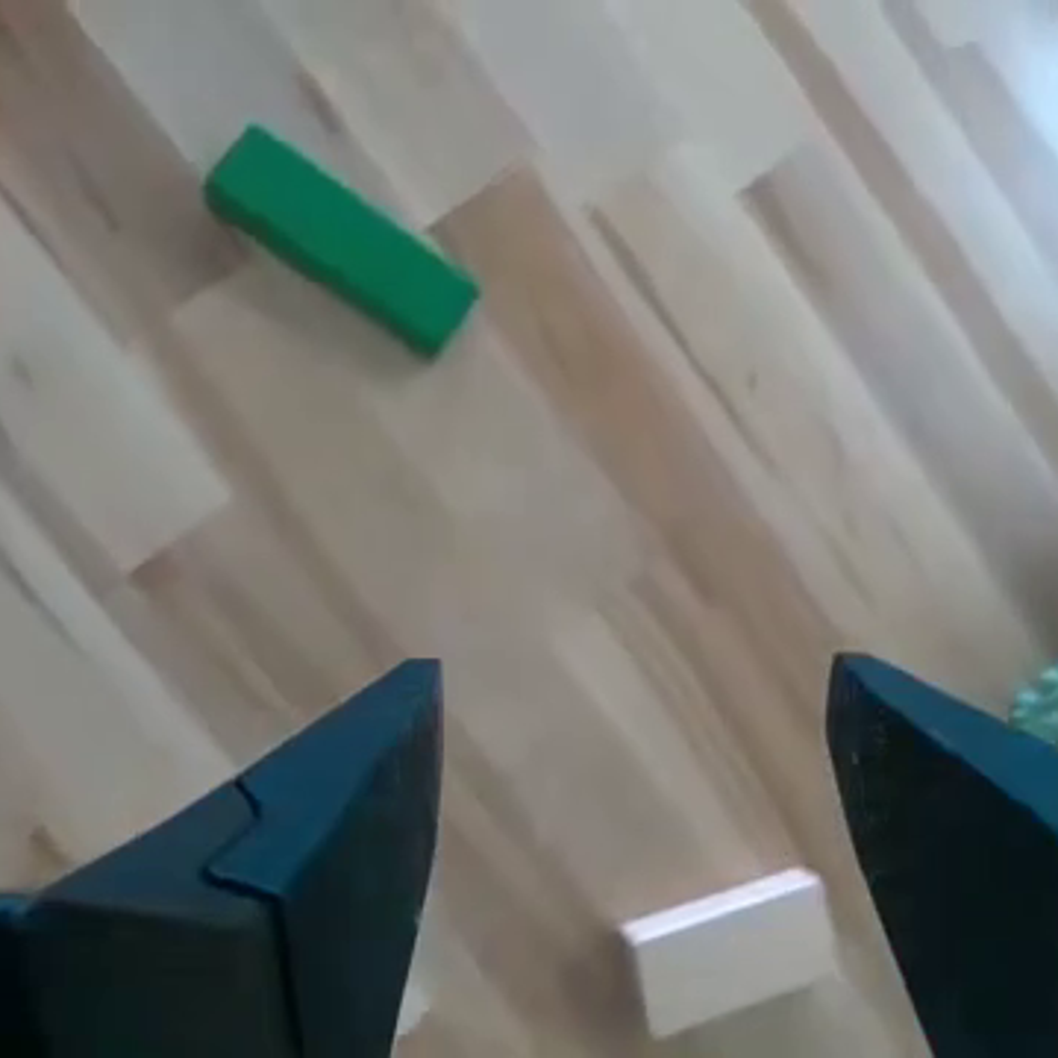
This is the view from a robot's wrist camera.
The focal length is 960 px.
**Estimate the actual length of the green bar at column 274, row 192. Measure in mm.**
I'd guess 76 mm.

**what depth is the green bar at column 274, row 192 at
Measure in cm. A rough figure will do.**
The depth is 25 cm.

